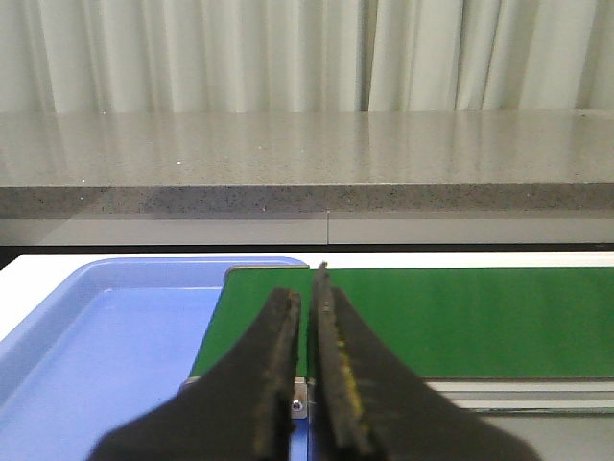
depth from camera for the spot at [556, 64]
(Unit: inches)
~44.1 inches
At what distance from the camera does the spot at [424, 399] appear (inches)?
~2.6 inches
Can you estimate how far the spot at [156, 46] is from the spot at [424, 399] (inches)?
~47.3 inches
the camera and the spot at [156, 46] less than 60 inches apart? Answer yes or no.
Yes
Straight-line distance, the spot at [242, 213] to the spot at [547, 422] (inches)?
~16.3 inches
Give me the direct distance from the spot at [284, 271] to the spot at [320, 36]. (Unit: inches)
~32.4 inches
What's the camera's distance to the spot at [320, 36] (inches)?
~43.8 inches
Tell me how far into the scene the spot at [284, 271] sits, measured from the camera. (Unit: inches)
~17.1 inches
